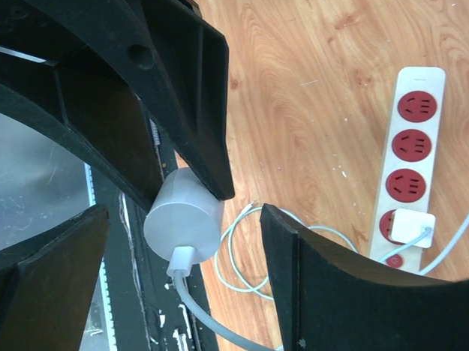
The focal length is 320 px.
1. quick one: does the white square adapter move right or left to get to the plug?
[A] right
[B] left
[B]
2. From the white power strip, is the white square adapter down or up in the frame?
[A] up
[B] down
[B]
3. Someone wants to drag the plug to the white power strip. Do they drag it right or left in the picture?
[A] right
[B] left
[A]
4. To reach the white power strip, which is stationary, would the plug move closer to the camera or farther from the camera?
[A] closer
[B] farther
[B]
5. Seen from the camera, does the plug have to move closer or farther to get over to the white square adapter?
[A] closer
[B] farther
[B]
